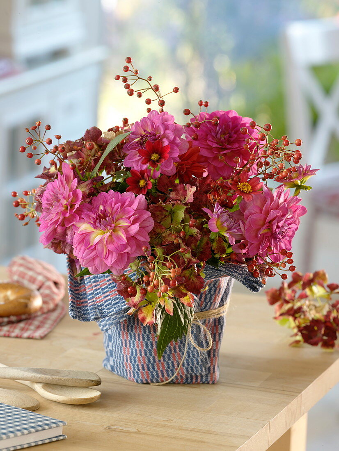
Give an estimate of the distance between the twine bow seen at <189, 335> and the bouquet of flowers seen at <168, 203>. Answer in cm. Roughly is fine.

It comes to 19 cm.

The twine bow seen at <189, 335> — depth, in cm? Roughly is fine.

The depth is 133 cm.

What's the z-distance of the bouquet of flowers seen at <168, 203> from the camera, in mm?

That's 1238 mm.

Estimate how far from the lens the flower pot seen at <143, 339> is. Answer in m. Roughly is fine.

About 1.36 m.

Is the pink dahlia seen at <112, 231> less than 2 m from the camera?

Yes

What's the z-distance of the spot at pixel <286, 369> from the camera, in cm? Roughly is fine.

Around 147 cm.

